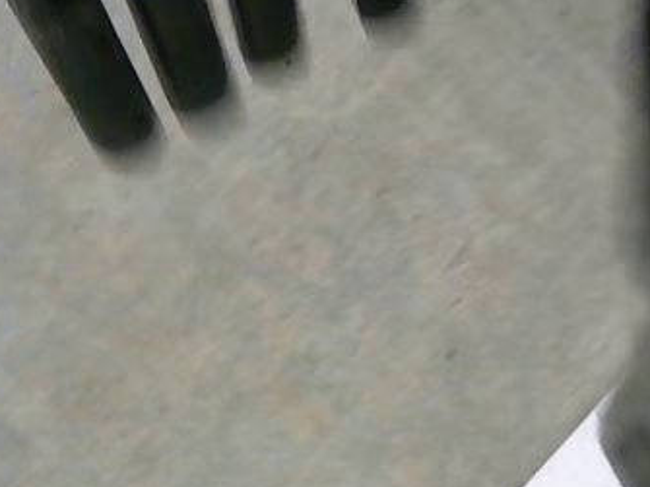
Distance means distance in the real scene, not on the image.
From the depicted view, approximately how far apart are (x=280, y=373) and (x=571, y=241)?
22.1 cm

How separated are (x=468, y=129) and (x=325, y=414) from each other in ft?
0.719

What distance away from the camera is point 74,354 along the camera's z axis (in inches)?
20.58

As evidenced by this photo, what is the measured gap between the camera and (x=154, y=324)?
52.2 centimetres

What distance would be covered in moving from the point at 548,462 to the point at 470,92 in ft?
0.860

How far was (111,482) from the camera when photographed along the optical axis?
1.720 feet

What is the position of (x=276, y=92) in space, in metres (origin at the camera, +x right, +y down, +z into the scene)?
(-0.032, -0.103, 0.519)

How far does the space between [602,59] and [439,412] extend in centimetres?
27.1

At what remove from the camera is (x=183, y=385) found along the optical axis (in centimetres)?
52.3

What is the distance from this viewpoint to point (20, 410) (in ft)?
1.718

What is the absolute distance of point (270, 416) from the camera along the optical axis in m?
0.523

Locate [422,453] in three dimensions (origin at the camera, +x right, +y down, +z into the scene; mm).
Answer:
(67, 145, 523)

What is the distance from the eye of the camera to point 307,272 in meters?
0.521

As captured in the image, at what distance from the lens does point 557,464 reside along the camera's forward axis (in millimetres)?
502

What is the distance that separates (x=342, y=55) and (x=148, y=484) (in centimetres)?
31.9

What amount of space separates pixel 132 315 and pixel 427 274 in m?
0.201

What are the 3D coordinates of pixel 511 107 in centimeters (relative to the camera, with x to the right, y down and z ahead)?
(12.9, -9.4, 51.9)

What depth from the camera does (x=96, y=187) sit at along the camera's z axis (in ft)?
1.707
